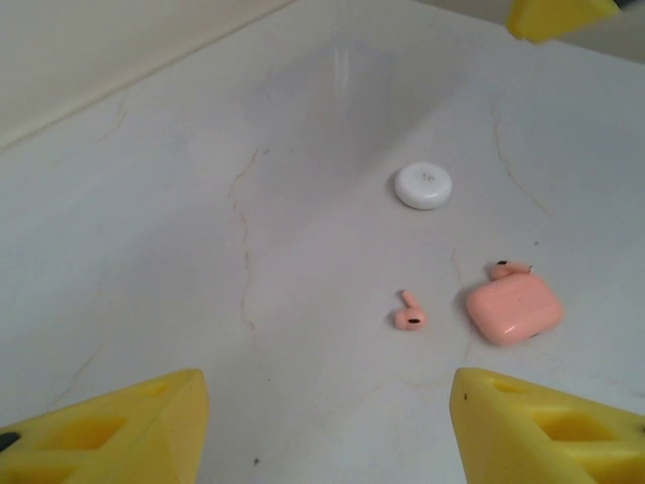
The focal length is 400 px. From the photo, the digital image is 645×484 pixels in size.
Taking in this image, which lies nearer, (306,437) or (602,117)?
(306,437)

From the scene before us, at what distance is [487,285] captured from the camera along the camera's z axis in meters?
0.280

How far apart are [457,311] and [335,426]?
0.119 metres

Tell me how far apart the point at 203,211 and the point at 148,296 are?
9.1 cm

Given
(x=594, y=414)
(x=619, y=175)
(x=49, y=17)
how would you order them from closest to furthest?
1. (x=594, y=414)
2. (x=619, y=175)
3. (x=49, y=17)

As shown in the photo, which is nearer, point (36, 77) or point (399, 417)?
point (399, 417)

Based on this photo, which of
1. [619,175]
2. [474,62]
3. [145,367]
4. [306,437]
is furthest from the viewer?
[474,62]

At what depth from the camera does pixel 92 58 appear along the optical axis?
0.470m

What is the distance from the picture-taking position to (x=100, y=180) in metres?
0.384

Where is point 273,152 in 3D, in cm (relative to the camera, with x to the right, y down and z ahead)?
(-5.0, -9.0, 40.3)

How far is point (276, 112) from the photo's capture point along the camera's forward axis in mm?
445

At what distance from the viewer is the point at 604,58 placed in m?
0.498

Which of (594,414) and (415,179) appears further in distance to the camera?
(415,179)

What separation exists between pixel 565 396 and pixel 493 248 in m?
0.266

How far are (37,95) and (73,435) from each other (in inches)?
20.01

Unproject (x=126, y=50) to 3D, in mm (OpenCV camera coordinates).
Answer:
(-249, -241, 497)

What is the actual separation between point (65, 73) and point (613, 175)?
23.34 inches

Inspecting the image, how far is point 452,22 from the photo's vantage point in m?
0.570

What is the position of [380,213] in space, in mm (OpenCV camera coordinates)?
(50, -25, 349)

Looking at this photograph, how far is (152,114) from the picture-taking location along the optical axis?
449 millimetres

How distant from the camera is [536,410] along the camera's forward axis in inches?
2.79

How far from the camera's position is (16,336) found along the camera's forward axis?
28.5cm

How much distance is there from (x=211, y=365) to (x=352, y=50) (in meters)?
0.442
